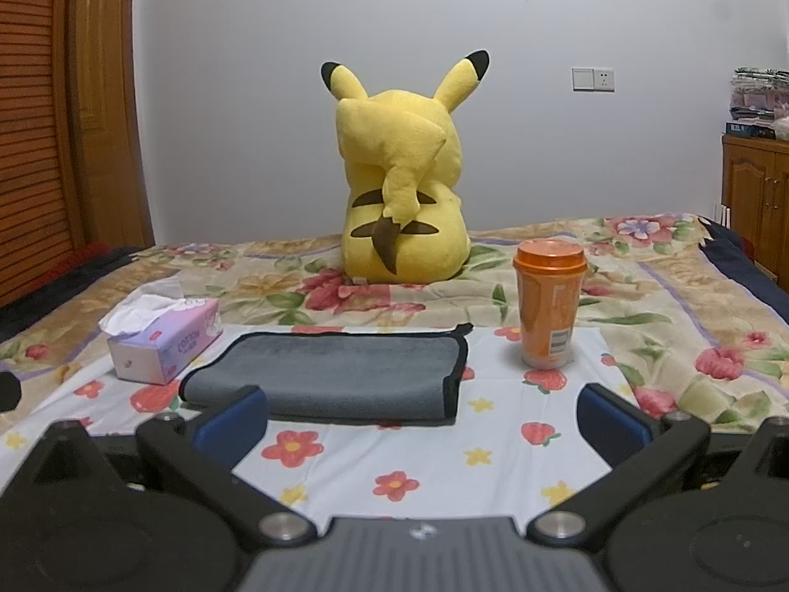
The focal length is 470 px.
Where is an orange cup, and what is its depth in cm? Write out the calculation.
Position in the image: (550, 269)
Edge pixels: (519, 303), (578, 303)
Span in pixels = 578 - 519 = 59 px
Physical span ~ 6.4 cm
Distance = focal length * physical span / span in pixels = 470 * 6.4 / 59 = 51.0 cm
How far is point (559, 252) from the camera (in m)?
0.479
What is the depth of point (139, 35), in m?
1.668
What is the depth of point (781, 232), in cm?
128.0
